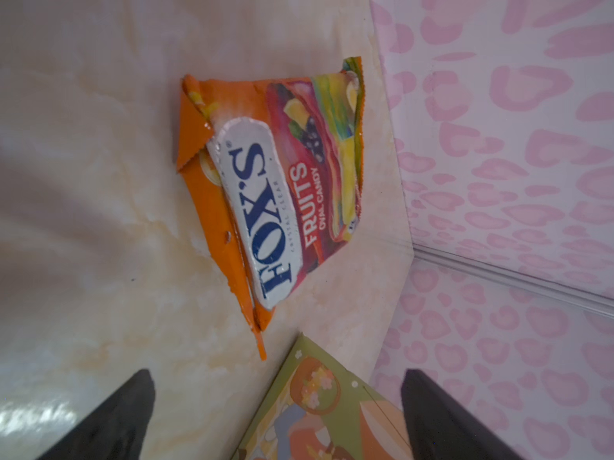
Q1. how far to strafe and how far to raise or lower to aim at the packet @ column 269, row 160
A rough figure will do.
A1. left: 0 cm, up: 6 cm

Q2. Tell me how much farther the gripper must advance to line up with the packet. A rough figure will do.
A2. 6 cm

